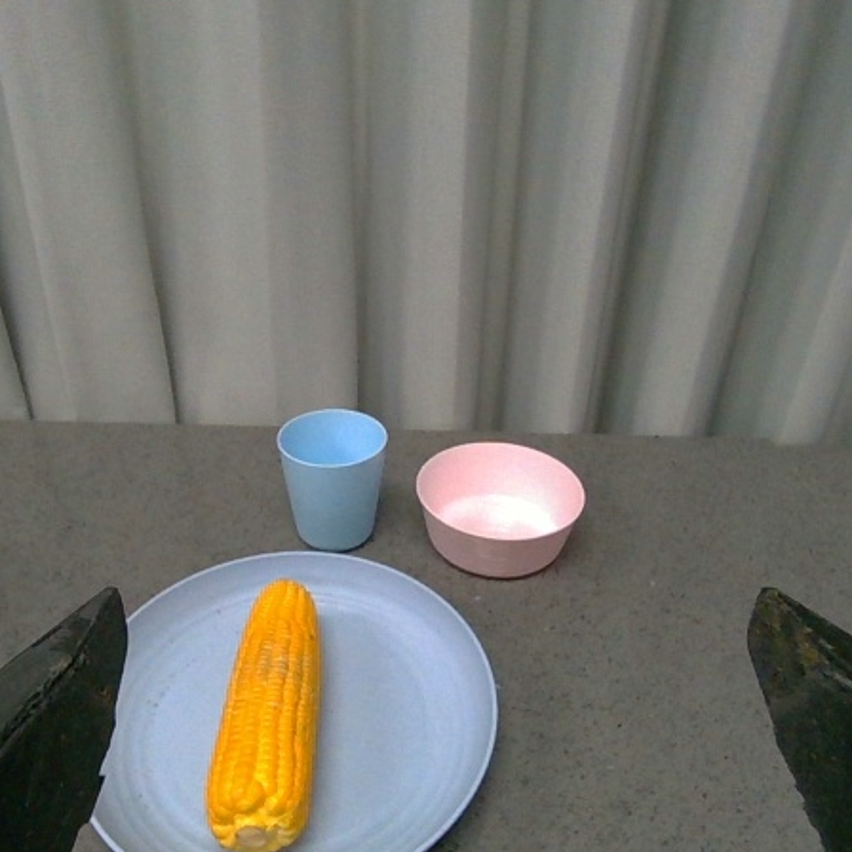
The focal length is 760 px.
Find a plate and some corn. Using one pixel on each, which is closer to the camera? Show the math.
Plate: pixel (407, 683), depth ≈ 44.1 cm
Corn: pixel (259, 778), depth ≈ 33.8 cm
Compare the depths: 33.8 < 44.1
Closer to the camera: corn
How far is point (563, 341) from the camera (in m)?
0.673
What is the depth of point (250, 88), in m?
0.562
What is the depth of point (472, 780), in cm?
36.5
